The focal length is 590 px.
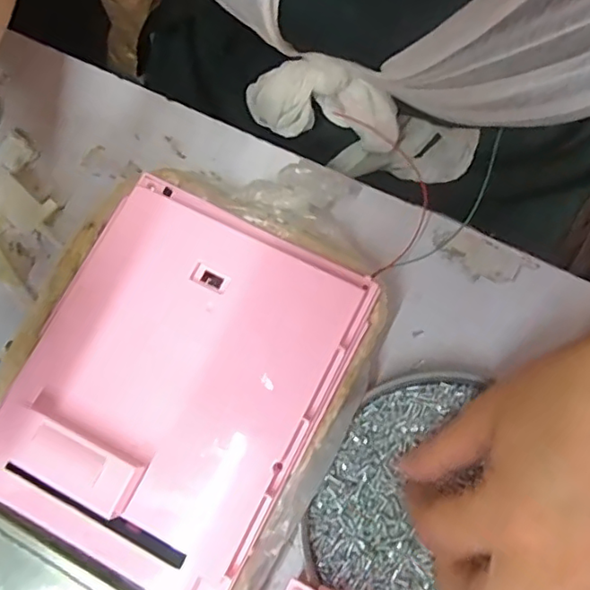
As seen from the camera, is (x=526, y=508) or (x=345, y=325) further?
(x=345, y=325)

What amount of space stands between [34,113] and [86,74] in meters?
0.039

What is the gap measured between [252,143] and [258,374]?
0.149m

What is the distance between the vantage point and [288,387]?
0.254m

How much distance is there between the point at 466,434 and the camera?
256 millimetres

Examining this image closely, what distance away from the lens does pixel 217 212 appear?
28.7 cm

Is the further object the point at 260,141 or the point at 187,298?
the point at 260,141

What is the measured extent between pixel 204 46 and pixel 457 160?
0.626 ft

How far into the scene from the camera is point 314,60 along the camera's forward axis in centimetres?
32.7

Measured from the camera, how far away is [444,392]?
0.969ft

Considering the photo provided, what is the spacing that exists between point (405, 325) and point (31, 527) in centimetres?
20.5

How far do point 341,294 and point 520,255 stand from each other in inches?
4.72

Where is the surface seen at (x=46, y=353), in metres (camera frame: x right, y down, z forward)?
(-0.110, 0.026, 0.261)

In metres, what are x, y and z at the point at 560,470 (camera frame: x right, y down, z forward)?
(0.094, 0.062, 0.213)

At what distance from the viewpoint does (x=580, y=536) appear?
214mm

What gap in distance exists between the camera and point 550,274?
32.6 centimetres

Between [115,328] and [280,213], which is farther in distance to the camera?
[280,213]

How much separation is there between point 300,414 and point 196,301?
0.068m

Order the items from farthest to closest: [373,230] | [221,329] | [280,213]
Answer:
[373,230] > [280,213] > [221,329]

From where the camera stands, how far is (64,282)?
28.1 centimetres

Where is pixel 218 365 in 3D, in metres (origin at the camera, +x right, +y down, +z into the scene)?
(-0.033, 0.030, 0.256)

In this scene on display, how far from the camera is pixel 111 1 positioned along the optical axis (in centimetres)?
82.8

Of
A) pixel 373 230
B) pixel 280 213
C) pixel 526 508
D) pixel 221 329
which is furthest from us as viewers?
pixel 373 230
